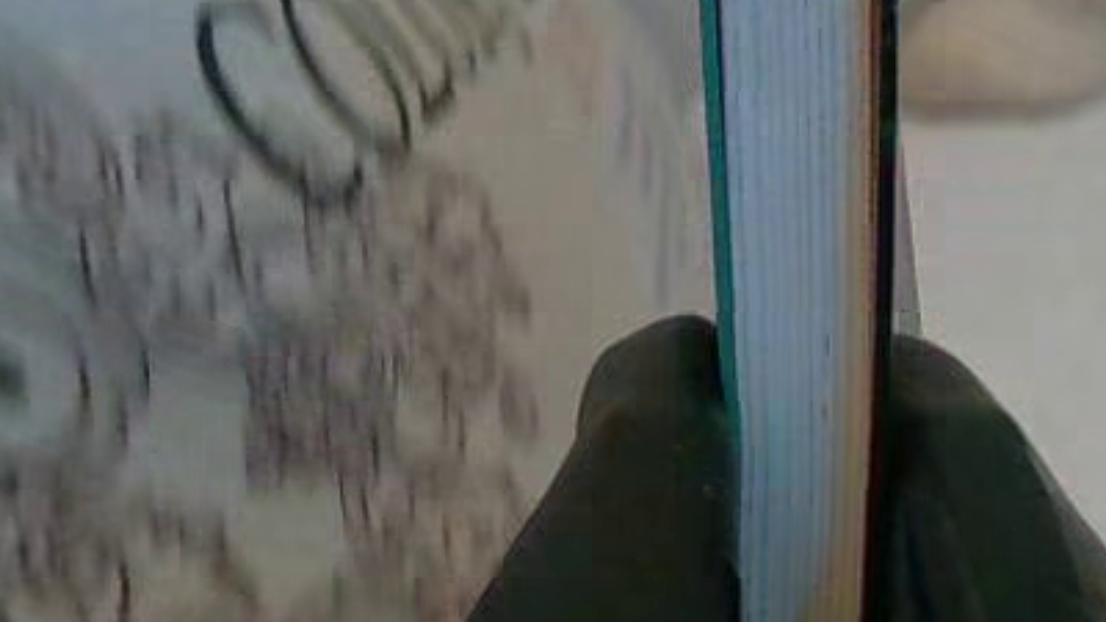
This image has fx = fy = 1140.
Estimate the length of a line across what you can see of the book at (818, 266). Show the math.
Actual size ≈ 1.1 cm
Edge pixels: (717, 266), (891, 266)
Apparent size = 891 - 717 = 174 px
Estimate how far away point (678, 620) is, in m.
0.060
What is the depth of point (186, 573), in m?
0.205
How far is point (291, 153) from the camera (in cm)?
28.6
